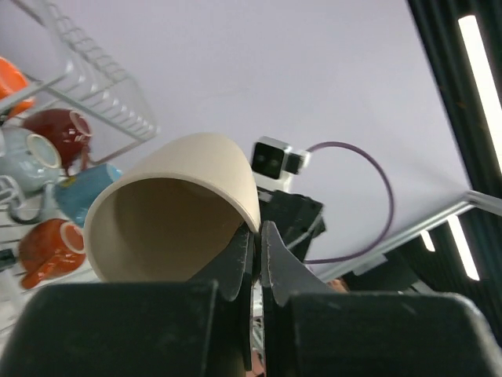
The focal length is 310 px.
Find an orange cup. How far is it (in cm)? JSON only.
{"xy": [51, 250], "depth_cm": 40.1}
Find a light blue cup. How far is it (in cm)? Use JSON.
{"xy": [75, 192], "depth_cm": 53.5}
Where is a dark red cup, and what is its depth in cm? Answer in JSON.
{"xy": [63, 126], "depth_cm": 55.6}
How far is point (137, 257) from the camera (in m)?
0.157
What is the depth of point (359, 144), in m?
0.844
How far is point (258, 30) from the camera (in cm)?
75.8
